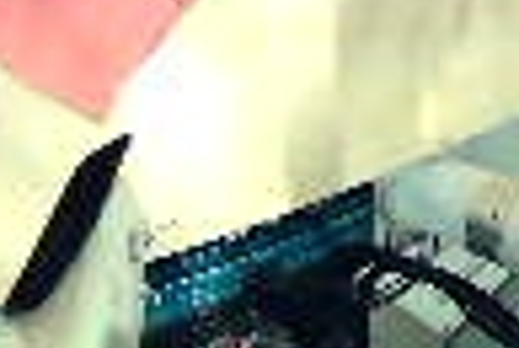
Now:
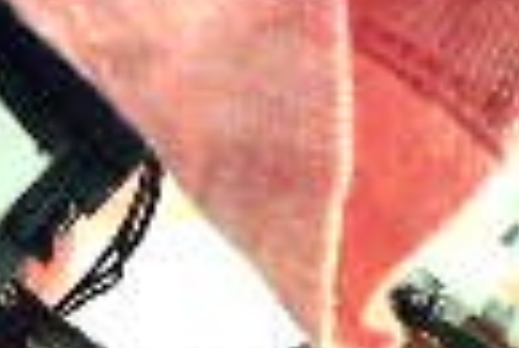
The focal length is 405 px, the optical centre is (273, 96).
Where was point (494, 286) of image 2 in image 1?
[469, 201]
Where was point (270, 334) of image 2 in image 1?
[191, 196]
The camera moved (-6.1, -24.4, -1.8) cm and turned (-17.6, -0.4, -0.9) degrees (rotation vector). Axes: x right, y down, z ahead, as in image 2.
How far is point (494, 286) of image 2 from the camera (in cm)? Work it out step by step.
Match in image 1: (469, 201)
Lens distortion: too large to triangulate
Estimated depth ≈ 43.0 cm
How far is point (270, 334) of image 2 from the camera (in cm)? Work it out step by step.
Match in image 1: (191, 196)
Lens distortion: too large to triangulate
Estimated depth ≈ 34.6 cm
